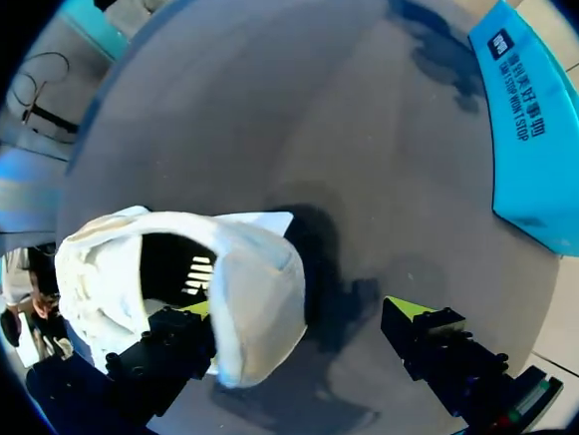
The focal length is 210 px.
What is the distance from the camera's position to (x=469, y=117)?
16.1 cm

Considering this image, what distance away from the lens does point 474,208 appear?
0.515 feet

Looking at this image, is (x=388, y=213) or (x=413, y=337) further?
(x=388, y=213)

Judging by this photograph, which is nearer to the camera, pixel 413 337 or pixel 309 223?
pixel 413 337

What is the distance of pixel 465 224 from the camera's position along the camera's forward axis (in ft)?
0.517

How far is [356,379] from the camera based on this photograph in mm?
158

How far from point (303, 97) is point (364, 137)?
68 millimetres

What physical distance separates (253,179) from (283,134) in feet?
0.155

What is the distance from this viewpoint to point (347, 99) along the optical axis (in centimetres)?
17.2

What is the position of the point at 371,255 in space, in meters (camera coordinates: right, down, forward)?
(0.068, 0.032, 0.164)

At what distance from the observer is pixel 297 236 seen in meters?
0.169

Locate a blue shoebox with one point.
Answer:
[538, 147]

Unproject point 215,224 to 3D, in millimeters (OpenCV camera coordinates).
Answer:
(-33, 3, 90)

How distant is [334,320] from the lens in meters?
0.164

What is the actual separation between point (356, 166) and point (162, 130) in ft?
0.664

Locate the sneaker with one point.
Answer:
(175, 277)

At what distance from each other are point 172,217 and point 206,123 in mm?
131

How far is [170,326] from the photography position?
0.210 ft
